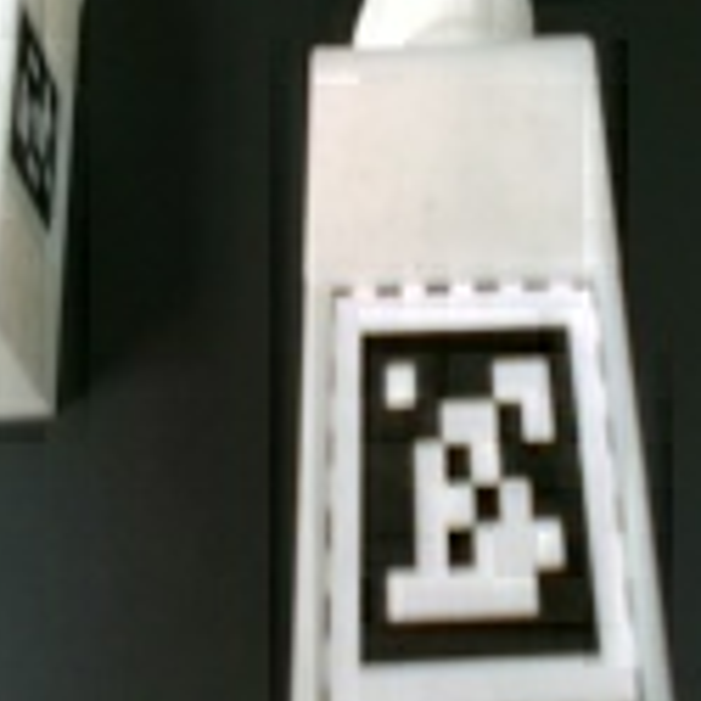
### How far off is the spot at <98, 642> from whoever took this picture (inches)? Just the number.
6.9

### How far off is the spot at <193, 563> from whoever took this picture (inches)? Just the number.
7.0

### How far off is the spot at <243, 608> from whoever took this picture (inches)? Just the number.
6.9

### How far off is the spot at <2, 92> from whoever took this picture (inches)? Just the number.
6.8

